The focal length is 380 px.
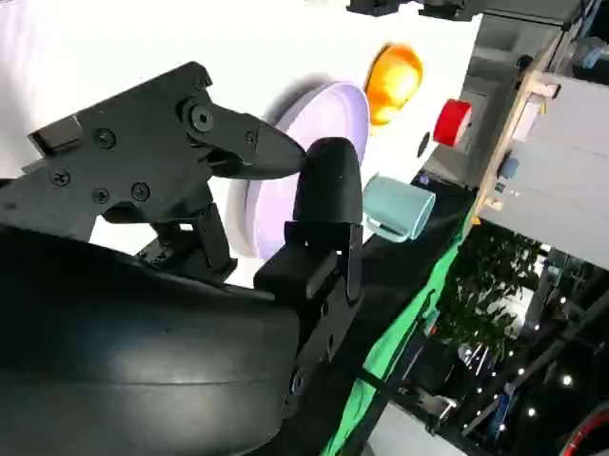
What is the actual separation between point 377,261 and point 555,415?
4889mm

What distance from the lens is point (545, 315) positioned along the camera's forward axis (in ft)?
15.08

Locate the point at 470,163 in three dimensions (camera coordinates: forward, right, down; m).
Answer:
(2.211, 0.988, -0.405)

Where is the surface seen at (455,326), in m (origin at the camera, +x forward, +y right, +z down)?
(3.911, 1.587, 1.000)

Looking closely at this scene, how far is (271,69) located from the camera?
285 millimetres

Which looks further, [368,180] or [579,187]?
[579,187]

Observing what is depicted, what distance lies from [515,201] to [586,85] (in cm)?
75.9

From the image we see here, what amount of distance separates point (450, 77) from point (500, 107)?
1.51m

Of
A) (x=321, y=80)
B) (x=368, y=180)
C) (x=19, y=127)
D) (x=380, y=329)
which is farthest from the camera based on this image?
(x=380, y=329)

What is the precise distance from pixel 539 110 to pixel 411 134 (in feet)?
5.22

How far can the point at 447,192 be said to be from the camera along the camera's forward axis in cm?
120.4

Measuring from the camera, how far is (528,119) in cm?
187.9

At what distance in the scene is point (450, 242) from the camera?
44.61 inches

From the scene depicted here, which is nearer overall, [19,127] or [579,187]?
[19,127]

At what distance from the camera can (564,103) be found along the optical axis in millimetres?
1816

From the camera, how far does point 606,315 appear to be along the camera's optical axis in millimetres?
4249

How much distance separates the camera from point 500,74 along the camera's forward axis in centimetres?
191.8

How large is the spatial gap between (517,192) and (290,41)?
2.35 metres

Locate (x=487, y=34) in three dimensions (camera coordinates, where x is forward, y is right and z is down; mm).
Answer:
(2056, 1020, -1102)

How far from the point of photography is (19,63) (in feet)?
0.49

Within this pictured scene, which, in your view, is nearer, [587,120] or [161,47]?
[161,47]

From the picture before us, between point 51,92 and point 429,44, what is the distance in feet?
1.75

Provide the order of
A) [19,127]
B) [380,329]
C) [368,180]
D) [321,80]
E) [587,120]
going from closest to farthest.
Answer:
1. [19,127]
2. [321,80]
3. [368,180]
4. [380,329]
5. [587,120]
